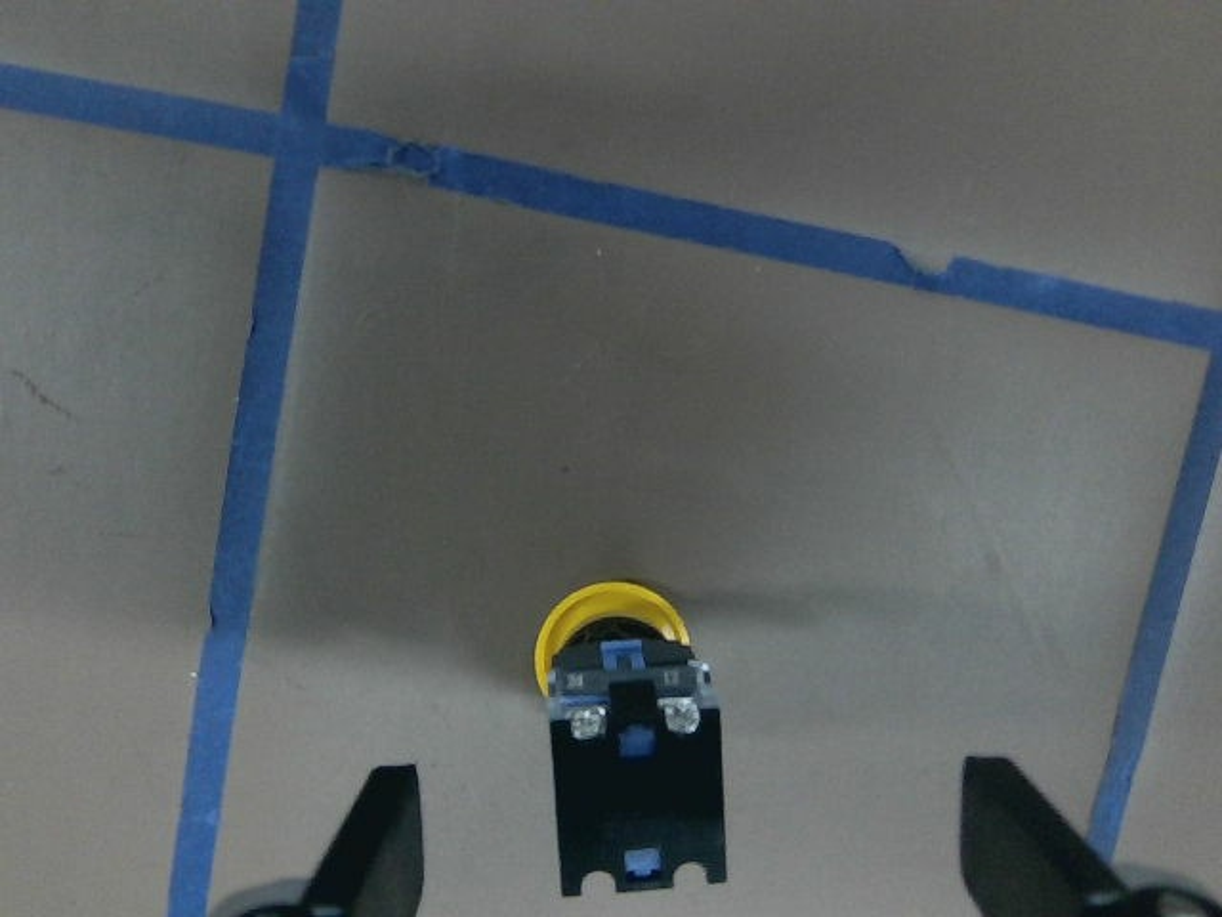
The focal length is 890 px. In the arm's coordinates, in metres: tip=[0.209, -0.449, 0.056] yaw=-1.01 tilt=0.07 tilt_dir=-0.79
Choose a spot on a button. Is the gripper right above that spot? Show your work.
Button: pixel (631, 767)
Spot straight below the gripper: (685, 779)
Gap right in the picture ~ -0.011 m
Gap up in the picture ~ 0.006 m
Picture right, in the arm's axes = (cos(yaw), sin(yaw)) = (cos(-1.01), sin(-1.01)) = (0.532, -0.847)
Picture up, in the arm's axes = (-sin(yaw), cos(yaw)) = (0.847, 0.532)
Move = gap right * picture right + gap up * picture up = -0.011 * (0.532, -0.847) + 0.006 * (0.847, 0.532) = (-0.001, 0.013) m
Target = tip + move = (0.209, -0.449) + (-0.001, 0.013) = (0.208, -0.436) m
Length of the move = sqrt((-0.001)**2 + 0.013**2) = 0.013 m
Lined up (within 0.02 m)? 0.013 < 0.02, so yes
